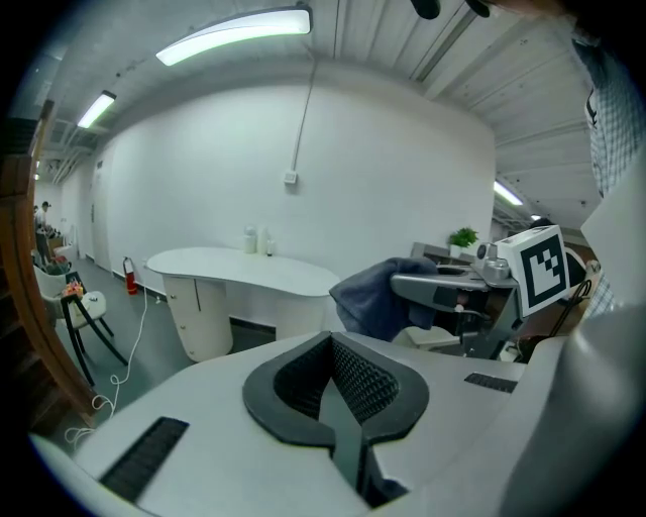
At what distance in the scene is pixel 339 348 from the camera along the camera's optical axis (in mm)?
91

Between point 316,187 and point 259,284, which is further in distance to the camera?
point 316,187

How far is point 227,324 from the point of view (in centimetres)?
95.4

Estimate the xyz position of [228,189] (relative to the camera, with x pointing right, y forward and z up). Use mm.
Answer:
(-769, 1026, 542)

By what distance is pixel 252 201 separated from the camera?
1.05 meters

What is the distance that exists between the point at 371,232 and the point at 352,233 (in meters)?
0.15

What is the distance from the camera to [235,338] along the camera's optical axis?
3.599 feet

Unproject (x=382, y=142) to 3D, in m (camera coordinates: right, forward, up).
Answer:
(0.421, 0.955, 0.870)

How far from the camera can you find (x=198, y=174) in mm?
985

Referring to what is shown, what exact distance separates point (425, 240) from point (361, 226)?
0.56 metres

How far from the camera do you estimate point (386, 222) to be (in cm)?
109.5

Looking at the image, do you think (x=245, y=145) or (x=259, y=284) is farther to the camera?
(x=245, y=145)

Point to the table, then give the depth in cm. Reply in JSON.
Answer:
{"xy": [243, 268], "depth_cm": 79.3}

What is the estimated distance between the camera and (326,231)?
1109mm

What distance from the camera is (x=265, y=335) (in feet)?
4.01

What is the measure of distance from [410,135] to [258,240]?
1448 mm

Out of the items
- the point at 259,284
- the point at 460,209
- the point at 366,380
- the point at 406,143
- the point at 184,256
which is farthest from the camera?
the point at 460,209

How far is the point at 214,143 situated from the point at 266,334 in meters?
1.73
